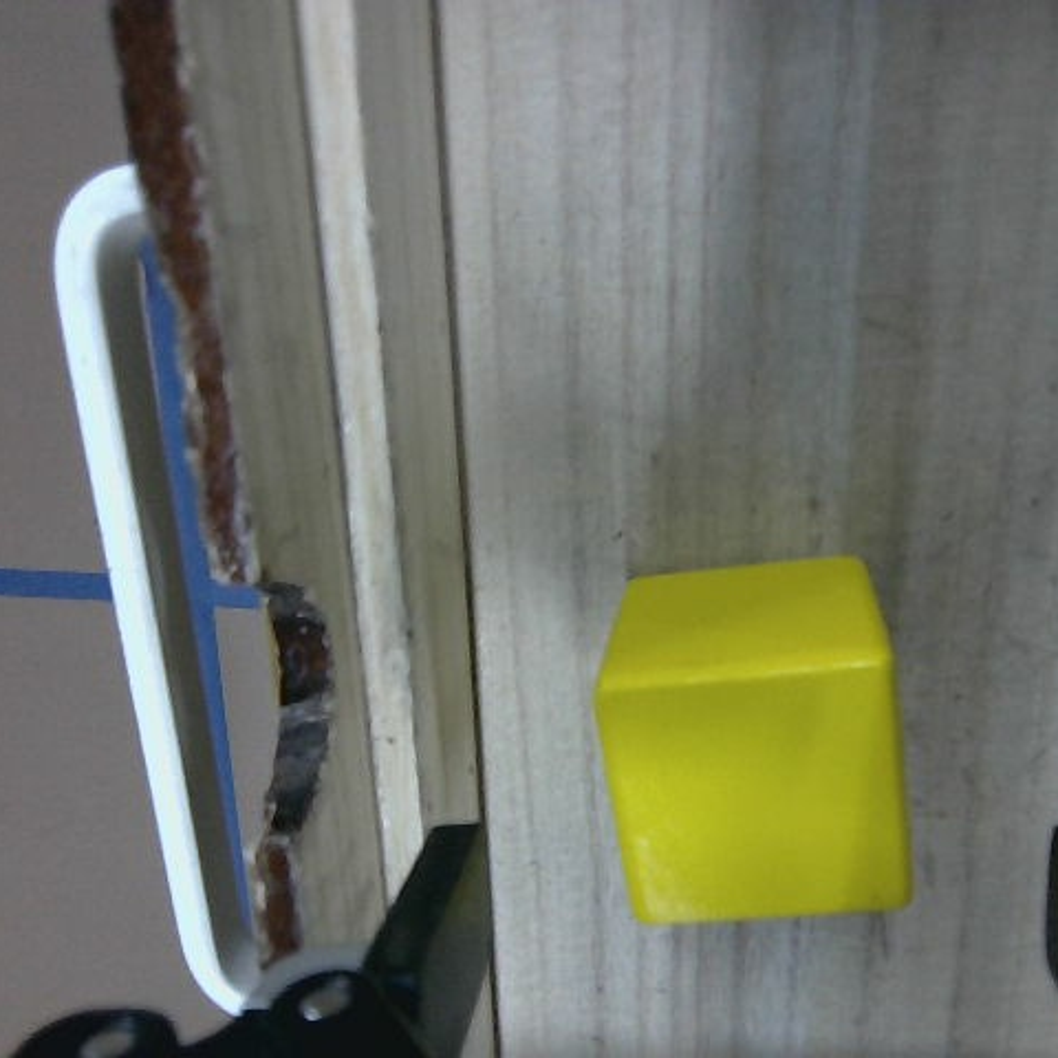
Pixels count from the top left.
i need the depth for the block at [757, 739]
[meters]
Estimated at 0.170 meters.

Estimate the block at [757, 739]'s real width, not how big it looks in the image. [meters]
Somewhere near 0.049 meters.

